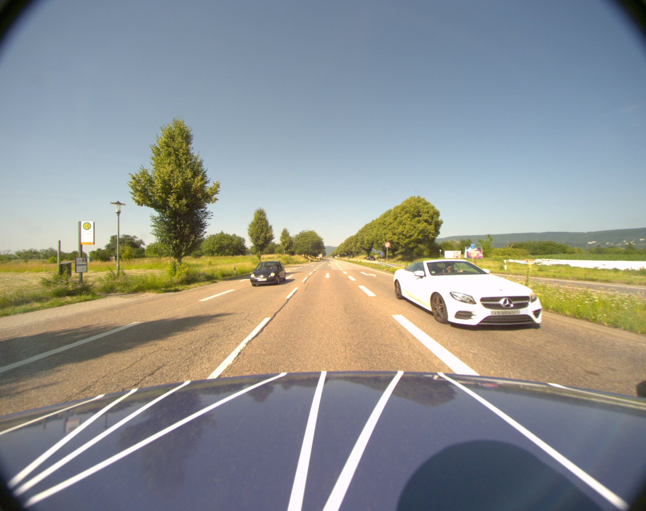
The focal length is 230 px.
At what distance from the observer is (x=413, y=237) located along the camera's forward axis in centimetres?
5151

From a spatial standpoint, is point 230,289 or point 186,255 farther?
point 186,255

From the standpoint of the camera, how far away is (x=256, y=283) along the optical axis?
41.9 ft

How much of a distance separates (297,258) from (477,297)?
2510 inches

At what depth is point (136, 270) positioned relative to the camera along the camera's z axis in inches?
920

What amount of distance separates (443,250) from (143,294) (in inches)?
2696

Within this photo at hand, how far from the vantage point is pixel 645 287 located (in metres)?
12.6

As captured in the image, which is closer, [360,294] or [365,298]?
[365,298]

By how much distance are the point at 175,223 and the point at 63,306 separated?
27.3ft

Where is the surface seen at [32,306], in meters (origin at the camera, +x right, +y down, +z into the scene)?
(-10.63, 1.75, 8.27)

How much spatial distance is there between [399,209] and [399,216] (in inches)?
71.1

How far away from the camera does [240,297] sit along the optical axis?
32.9 ft

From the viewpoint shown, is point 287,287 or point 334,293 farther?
point 287,287

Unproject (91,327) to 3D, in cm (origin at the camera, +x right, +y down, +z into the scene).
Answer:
(-624, 187, 608)

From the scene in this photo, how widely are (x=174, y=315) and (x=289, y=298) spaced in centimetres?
401

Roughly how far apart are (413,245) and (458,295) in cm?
5161

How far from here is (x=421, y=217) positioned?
54.5 metres

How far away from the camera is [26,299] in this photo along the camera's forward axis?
27.4 feet

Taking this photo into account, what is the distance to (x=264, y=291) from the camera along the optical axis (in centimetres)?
1189

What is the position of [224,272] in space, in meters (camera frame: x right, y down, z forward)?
(-10.00, 1.49, 22.71)

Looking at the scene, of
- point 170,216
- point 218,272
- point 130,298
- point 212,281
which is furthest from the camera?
point 218,272

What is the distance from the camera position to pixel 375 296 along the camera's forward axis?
9.21 meters

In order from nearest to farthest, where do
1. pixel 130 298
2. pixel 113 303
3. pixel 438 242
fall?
pixel 113 303
pixel 130 298
pixel 438 242
